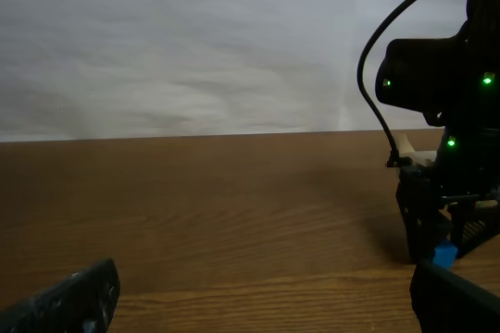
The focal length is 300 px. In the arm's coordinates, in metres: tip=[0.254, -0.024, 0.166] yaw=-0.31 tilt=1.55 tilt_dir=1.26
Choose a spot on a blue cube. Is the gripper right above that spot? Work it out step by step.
Blue cube: pixel (444, 254)
Going straight down, the gripper lands: below the picture
Gap right in the picture ≈ 0.181 m
Gap up in the picture ≈ 0.172 m
Picture right, in the arm's axes = (cos(yaw), sin(yaw)) = (cos(-0.31), sin(-0.31)) = (0.952, -0.305)
Picture up, in the arm's axes = (-sin(yaw), cos(yaw)) = (0.305, 0.952)
Move = gap right × picture right + gap up × picture up = 0.181 × (0.952, -0.305) + 0.172 × (0.305, 0.952) = (0.225, 0.109) m
Goal = tip + move = (0.254, -0.024) + (0.225, 0.109) = (0.479, 0.085) m
Distance to move = √(0.225² + 0.109²) = 0.250 m
Lined up (within 0.02 m)? 0.250 ≥ 0.02, so no
